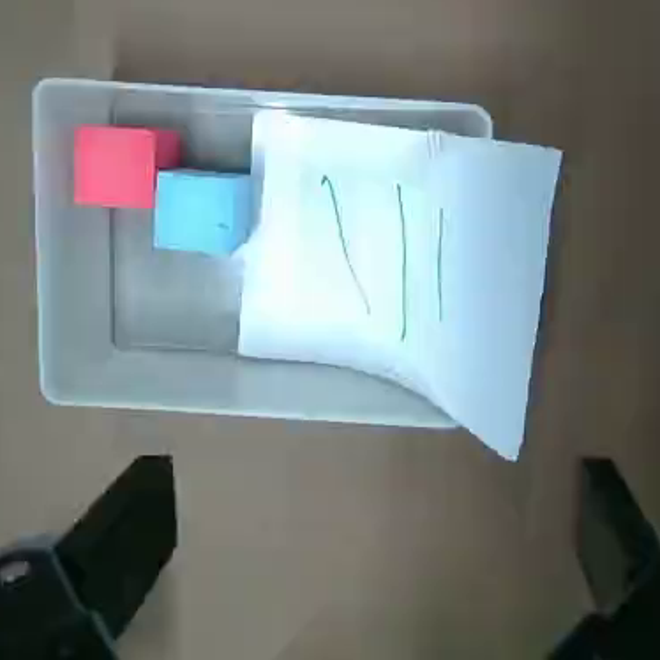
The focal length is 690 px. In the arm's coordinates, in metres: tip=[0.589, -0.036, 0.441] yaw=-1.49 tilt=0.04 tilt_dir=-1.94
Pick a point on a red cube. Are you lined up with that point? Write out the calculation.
Red cube: pixel (115, 165)
Spot straight below the gripper: (398, 232)
Gap right in the picture: about -0.214 m
Gap up in the picture: about 0.060 m
Picture right, in the arm's axes = (cos(yaw), sin(yaw)) = (cos(-1.49), sin(-1.49)) = (0.081, -0.997)
Picture up, in the arm's axes = (-sin(yaw), cos(yaw)) = (0.997, 0.081)
Move = gap right * picture right + gap up * picture up = -0.214 * (0.081, -0.997) + 0.060 * (0.997, 0.081) = (0.042, 0.218) m
Target = tip + move = (0.589, -0.036) + (0.042, 0.218) = (0.631, 0.182) m
Distance to move = sqrt(0.042^2 + 0.218^2) = 0.222 m
Lined up (within 0.02 m)? 0.222 >= 0.02, so no
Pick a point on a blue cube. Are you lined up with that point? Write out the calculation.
Blue cube: pixel (200, 210)
Spot straight below the gripper: (398, 232)
Gap right in the picture: about -0.152 m
Gap up in the picture: about 0.025 m
Picture right, in the arm's axes = (cos(yaw), sin(yaw)) = (cos(-1.49), sin(-1.49)) = (0.081, -0.997)
Picture up, in the arm's axes = (-sin(yaw), cos(yaw)) = (0.997, 0.081)
Move = gap right * picture right + gap up * picture up = -0.152 * (0.081, -0.997) + 0.025 * (0.997, 0.081) = (0.013, 0.154) m
Target = tip + move = (0.589, -0.036) + (0.013, 0.154) = (0.602, 0.118) m
Distance to move = sqrt(0.013^2 + 0.154^2) = 0.155 m
Lined up (within 0.02 m)? 0.155 >= 0.02, so no
